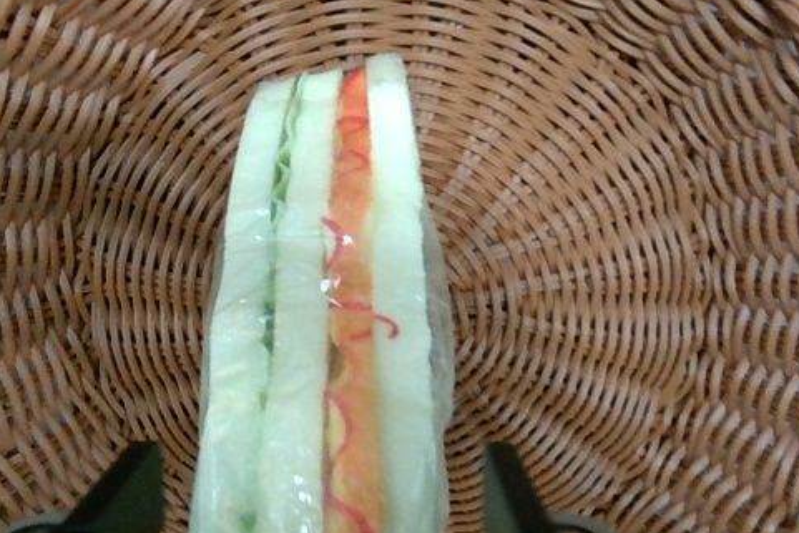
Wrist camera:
[request] What is the fingertip distance to the basket located at 637,181, in metres? Roughly is fine.
[reply] The Euclidean distance from the gripper fingertips to the basket located at 637,181 is 0.13 metres.
